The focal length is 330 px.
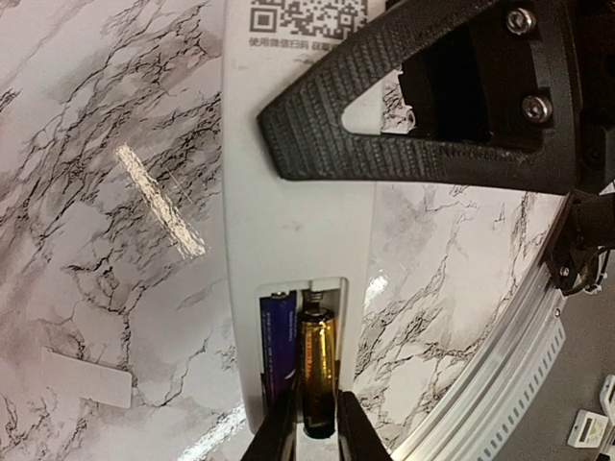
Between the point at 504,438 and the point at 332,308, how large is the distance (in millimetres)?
317

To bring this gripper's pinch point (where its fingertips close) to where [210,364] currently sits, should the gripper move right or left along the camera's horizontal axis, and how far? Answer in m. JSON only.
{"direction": "left", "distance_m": 0.062}

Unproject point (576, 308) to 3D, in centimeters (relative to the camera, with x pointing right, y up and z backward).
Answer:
(33.0, -9.0, -30.9)

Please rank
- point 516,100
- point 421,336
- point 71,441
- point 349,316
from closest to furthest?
point 516,100 < point 349,316 < point 71,441 < point 421,336

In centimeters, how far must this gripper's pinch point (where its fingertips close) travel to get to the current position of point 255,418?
2.1

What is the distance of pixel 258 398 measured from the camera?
9.0cm

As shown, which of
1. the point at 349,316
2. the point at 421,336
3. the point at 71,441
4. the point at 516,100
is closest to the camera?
the point at 516,100

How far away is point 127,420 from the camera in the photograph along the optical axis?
0.15 metres

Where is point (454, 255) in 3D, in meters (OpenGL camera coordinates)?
(0.112, -0.015, -0.243)

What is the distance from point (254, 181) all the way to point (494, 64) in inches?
2.55

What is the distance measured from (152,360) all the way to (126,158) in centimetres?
12.1

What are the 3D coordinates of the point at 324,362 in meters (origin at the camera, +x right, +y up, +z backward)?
(0.003, -0.035, -0.087)

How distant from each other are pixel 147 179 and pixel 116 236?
0.127ft

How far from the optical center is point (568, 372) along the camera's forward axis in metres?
0.30

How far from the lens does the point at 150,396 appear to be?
16.2cm

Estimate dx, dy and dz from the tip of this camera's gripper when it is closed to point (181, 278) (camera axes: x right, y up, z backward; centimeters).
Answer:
(-7.8, 3.0, -8.3)

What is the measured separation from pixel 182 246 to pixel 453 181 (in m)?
0.16

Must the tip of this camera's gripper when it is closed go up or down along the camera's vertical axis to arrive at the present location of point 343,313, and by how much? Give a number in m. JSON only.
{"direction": "up", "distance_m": 0.033}

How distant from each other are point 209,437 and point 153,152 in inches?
7.08

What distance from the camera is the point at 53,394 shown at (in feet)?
0.46

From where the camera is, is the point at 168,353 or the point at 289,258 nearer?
the point at 289,258

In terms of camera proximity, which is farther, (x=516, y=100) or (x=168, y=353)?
(x=168, y=353)

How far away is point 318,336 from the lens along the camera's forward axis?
0.09 meters

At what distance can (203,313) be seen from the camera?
17.8 cm

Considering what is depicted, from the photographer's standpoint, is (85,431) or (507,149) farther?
(85,431)

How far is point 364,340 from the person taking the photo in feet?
0.69

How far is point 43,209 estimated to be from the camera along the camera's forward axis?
0.15 m
